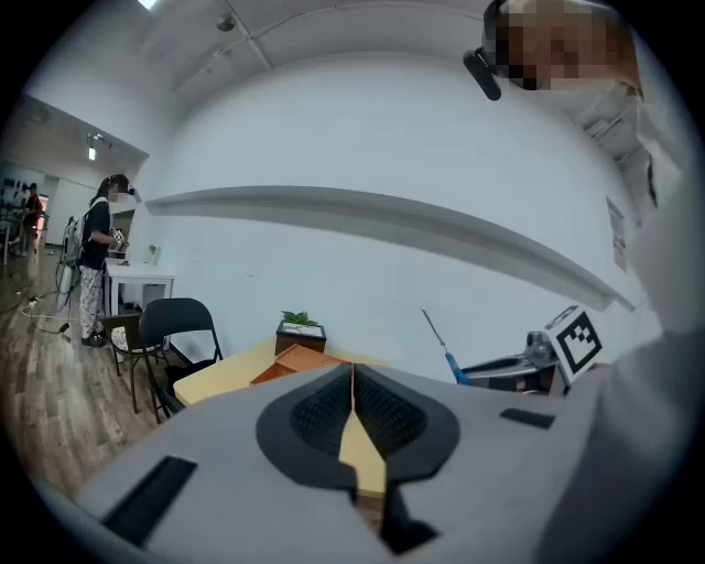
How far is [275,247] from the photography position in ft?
3.07

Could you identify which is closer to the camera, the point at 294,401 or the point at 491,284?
the point at 294,401

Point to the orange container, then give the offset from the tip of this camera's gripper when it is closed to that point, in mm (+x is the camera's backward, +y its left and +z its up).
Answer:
[290,365], offset (-381, 214, -220)

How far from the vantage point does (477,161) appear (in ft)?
1.97

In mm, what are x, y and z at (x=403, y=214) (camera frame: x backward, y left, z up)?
(-799, -259, 347)

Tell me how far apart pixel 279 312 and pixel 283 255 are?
0.34 meters

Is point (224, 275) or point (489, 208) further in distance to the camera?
point (224, 275)

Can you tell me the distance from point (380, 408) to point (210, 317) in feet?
4.07

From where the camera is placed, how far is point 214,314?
1.03m

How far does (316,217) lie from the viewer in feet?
2.92

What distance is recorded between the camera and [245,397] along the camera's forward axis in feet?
0.19

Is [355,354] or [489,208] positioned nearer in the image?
[489,208]

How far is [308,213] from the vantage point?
90.0 cm

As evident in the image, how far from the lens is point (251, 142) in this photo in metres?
0.82

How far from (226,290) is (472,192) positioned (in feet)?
5.12

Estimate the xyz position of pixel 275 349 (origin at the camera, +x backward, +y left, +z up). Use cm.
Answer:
(-63.5, 32.5, -28.7)

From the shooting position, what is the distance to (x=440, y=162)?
62.8 centimetres

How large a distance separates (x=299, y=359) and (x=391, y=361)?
501mm
